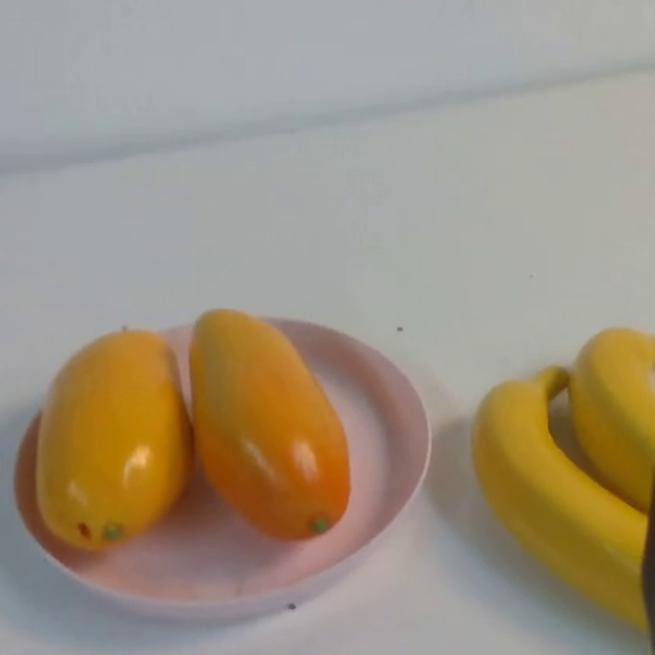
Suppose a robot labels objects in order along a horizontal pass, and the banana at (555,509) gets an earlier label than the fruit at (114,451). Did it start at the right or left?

right

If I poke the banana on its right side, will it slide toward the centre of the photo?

yes

